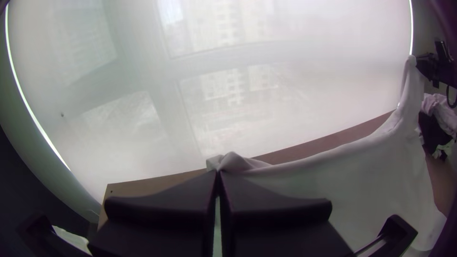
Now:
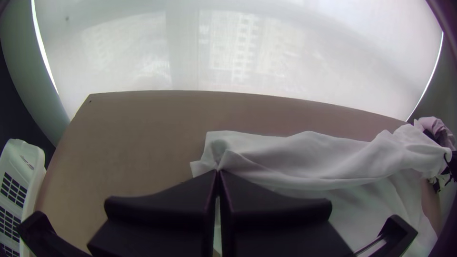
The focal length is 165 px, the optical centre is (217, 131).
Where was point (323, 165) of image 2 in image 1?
hidden
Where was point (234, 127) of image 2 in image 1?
hidden
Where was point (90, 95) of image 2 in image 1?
[108, 185]
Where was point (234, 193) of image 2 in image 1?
on the gripper
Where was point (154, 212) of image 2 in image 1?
on the gripper
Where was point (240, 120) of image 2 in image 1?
hidden
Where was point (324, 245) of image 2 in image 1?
on the gripper
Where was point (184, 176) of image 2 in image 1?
hidden
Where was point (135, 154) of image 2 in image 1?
hidden
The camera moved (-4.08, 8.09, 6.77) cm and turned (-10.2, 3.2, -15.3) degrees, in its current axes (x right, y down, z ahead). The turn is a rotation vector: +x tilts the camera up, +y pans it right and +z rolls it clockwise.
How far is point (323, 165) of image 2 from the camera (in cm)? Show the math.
Match in image 1: hidden, so can't triangulate
Depth ≈ 18.1 cm
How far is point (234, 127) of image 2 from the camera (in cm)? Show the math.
Match in image 1: hidden, so can't triangulate
Depth ≈ 24.3 cm
